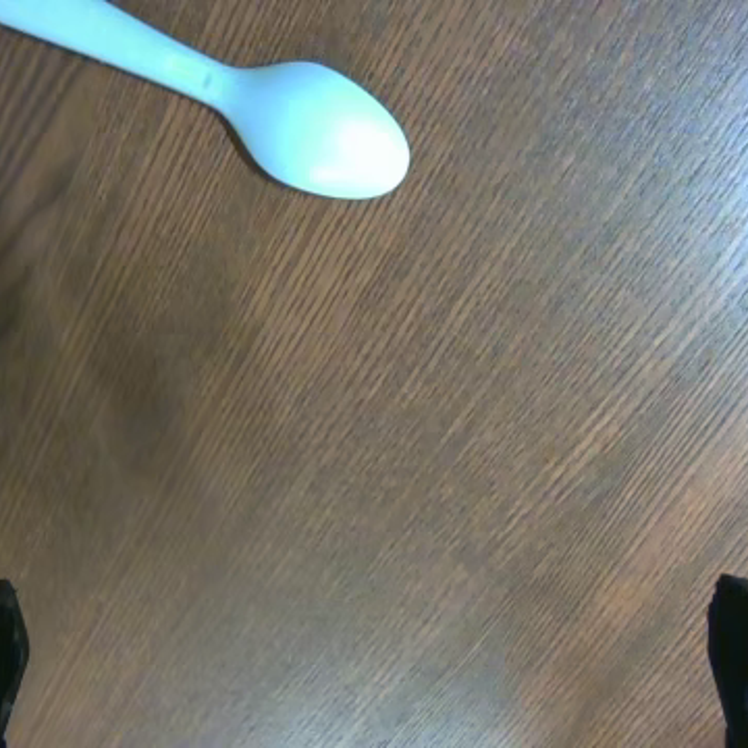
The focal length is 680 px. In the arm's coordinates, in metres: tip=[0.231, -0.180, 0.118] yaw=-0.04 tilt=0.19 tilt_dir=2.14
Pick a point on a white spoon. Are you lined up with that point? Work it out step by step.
White spoon: pixel (321, 134)
Where the gripper would land: (395, 374)
Gap right in the picture ≈ -0.022 m
Gap up in the picture ≈ 0.072 m
Picture right, in the arm's axes = (cos(yaw), sin(yaw)) = (cos(-0.04), sin(-0.04)) = (0.999, -0.040)
Picture up, in the arm's axes = (-sin(yaw), cos(yaw)) = (0.040, 0.999)
Move = gap right · picture right + gap up · picture up = -0.022 · (0.999, -0.040) + 0.072 · (0.040, 0.999) = (-0.019, 0.073) m
Target = tip + move = (0.231, -0.180) + (-0.019, 0.073) = (0.212, -0.107) m
Length of the move = √((-0.019)² + 0.073²) = 0.075 m
Lined up (within 0.02 m)? 0.075 ≥ 0.02, so no
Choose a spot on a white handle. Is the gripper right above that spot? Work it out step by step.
White handle: pixel (144, 44)
Where the gripper would land: (395, 374)
Gap right in the picture ≈ -0.074 m
Gap up in the picture ≈ 0.098 m
Picture right, in the arm's axes = (cos(yaw), sin(yaw)) = (cos(-0.04), sin(-0.04)) = (0.999, -0.040)
Picture up, in the arm's axes = (-sin(yaw), cos(yaw)) = (0.040, 0.999)
Move = gap right · picture right + gap up · picture up = -0.074 · (0.999, -0.040) + 0.098 · (0.040, 0.999) = (-0.070, 0.101) m
Target = tip + move = (0.231, -0.180) + (-0.070, 0.101) = (0.161, -0.079) m
Length of the move = √((-0.070)² + 0.101²) = 0.123 m
Lined up (within 0.02 m)? 0.123 ≥ 0.02, so no
